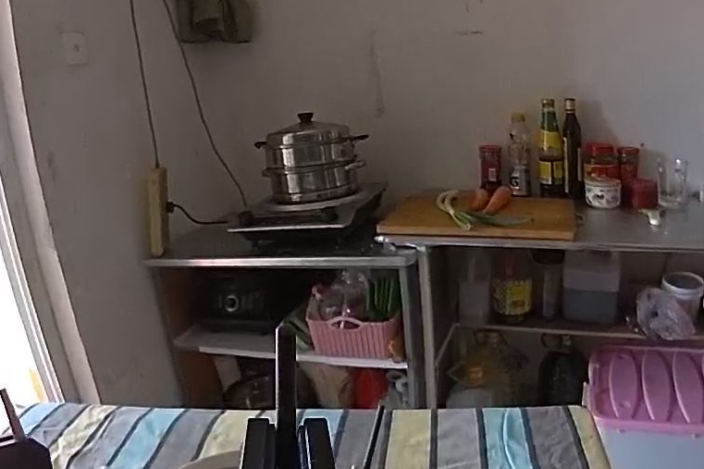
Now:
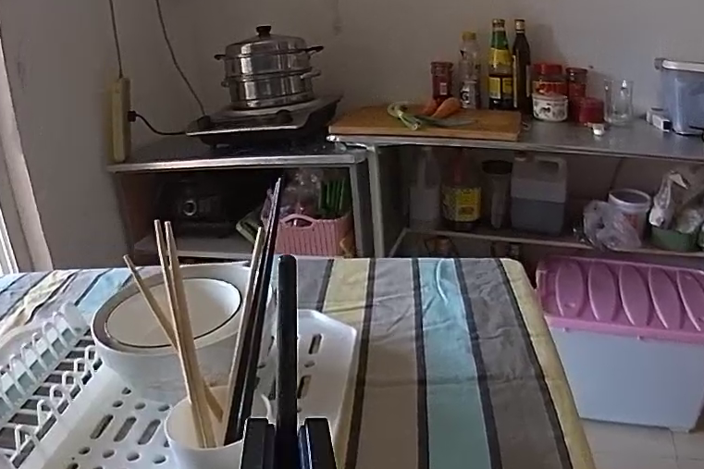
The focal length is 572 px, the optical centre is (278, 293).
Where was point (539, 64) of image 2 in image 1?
[590, 145]
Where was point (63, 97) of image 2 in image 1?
[97, 190]
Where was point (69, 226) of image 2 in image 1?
[105, 318]
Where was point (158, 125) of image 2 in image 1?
[197, 214]
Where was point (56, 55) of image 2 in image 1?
[89, 146]
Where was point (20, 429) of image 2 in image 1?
out of view
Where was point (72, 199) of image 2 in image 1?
[109, 296]
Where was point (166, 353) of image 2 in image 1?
out of view
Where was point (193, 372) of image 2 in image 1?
out of view
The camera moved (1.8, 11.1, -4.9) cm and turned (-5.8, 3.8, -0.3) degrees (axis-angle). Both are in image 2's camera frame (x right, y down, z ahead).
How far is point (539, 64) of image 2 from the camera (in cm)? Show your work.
Same point in image 1: (590, 145)
Lens distortion: too large to triangulate
Depth by eye ~ 135.0 cm
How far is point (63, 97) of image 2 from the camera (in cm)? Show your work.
Same point in image 1: (97, 190)
Lens distortion: too large to triangulate
Depth by eye ~ 133.6 cm
